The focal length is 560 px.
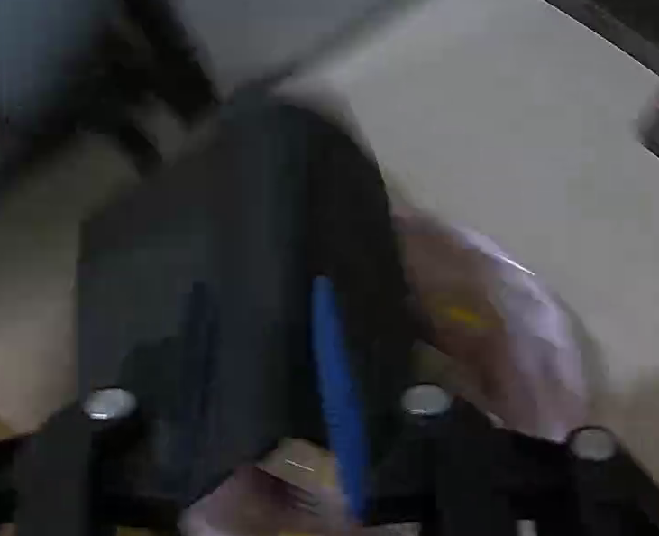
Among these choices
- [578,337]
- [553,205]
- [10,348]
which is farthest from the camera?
[10,348]

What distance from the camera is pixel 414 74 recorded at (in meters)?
0.789

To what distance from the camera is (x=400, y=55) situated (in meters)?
0.809

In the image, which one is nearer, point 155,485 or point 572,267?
point 155,485

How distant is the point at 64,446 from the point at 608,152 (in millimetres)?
753

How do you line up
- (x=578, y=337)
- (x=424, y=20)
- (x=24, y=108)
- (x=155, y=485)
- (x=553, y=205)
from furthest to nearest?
(x=424, y=20) > (x=553, y=205) > (x=578, y=337) > (x=24, y=108) > (x=155, y=485)

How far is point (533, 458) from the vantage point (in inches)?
3.00

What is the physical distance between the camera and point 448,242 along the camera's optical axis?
379 mm

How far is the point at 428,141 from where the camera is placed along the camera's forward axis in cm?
73.7

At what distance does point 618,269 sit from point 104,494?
661mm

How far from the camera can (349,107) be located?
30.96 inches

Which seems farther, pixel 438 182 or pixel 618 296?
pixel 438 182

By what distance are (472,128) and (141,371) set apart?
71.2 centimetres

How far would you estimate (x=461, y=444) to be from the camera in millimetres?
75

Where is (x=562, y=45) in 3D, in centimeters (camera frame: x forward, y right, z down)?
(76.1, 37.3, -32.5)

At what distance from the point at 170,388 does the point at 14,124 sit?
0.700 feet

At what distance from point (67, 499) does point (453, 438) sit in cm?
5.2

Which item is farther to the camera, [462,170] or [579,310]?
[462,170]

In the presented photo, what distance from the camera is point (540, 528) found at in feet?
0.247

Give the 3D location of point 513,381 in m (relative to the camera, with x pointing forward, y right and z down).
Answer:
(0.392, 0.136, 0.087)

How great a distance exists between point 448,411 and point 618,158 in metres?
0.710

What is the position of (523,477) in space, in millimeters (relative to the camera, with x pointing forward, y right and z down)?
(73, 28, 31)

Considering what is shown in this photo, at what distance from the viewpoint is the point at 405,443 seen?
0.255 ft
